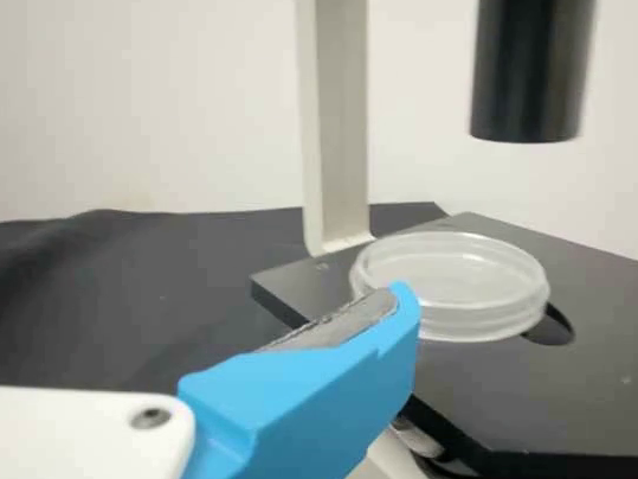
the camera and point column 463, row 339 more than 30 cm apart? True or false?
=> False.
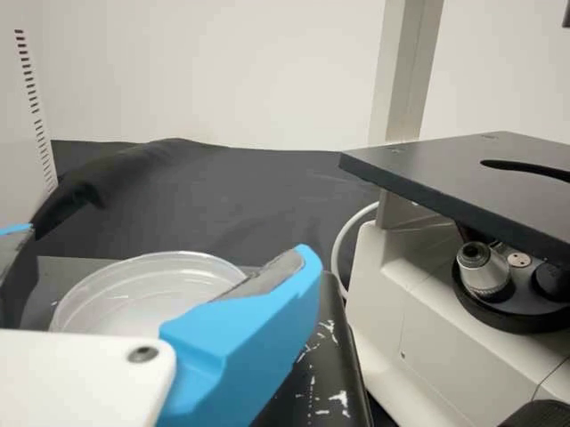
the camera and point column 509, row 313 more than 10 cm apart? True or false?
=> True.
